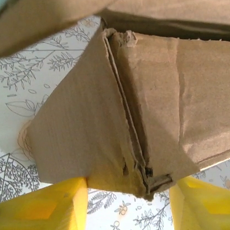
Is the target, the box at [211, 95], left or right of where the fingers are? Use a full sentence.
The side of the gripper that the box at [211, 95] is on is the right.
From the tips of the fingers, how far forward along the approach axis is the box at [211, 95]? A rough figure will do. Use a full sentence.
The box at [211, 95] lies ahead of the gripper tips, along the gripper axis, by 0.01 meters.
